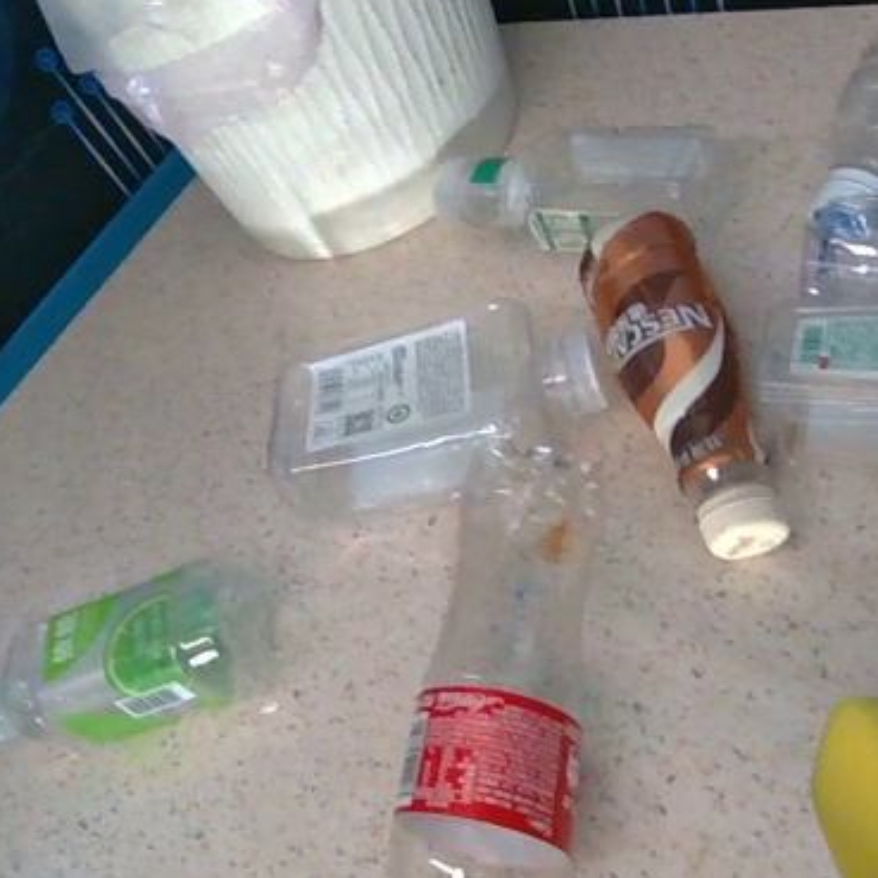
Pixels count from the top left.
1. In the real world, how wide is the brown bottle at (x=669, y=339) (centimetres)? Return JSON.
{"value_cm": 4.3}
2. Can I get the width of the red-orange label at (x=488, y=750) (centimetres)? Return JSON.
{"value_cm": 5.9}
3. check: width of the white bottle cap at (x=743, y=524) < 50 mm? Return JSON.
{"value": true}
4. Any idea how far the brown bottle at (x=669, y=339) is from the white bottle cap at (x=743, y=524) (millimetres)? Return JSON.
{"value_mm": 84}
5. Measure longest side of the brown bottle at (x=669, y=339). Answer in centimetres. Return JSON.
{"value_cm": 16.1}
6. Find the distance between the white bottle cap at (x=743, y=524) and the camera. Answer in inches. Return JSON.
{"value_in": 14.2}
